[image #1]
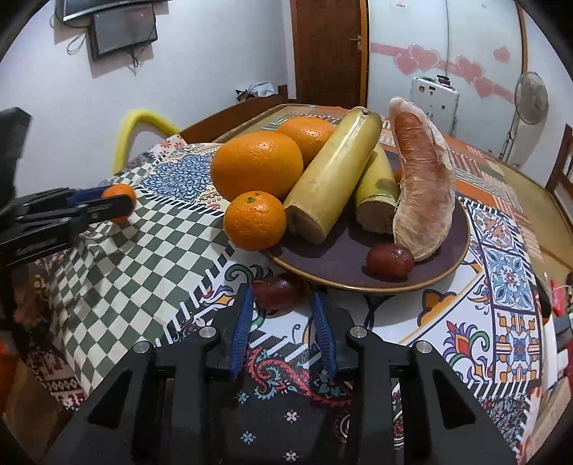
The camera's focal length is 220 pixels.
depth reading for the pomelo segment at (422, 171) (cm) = 11.1
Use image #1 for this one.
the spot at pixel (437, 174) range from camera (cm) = 10.8
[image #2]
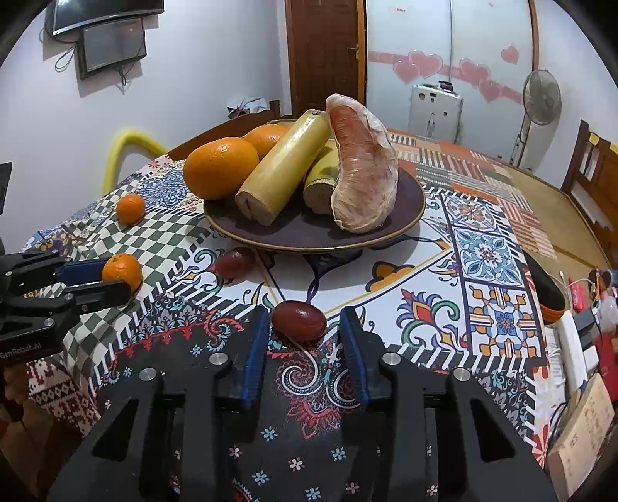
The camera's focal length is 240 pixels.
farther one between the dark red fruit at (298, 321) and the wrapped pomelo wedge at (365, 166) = wrapped pomelo wedge
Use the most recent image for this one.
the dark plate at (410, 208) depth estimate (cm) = 17.1
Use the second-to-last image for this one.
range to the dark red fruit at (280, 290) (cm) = 11.8
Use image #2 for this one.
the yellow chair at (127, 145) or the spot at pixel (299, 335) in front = spot at pixel (299, 335)
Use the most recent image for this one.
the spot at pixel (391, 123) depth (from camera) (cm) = 170.0
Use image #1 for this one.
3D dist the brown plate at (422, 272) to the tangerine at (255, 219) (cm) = 9.8
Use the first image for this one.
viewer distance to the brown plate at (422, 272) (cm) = 10.7
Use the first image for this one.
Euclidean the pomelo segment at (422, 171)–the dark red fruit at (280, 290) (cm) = 11.1
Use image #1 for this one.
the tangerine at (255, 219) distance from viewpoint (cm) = 10.8
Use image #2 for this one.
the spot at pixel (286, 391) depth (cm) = 10.0
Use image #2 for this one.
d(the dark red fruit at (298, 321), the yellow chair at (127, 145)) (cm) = 141.5
